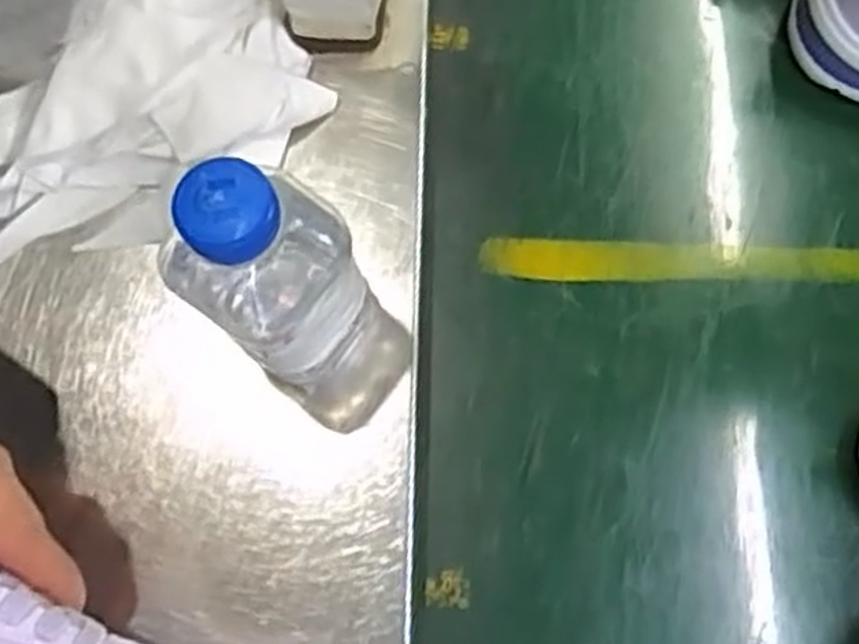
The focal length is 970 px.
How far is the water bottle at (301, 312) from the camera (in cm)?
39.3
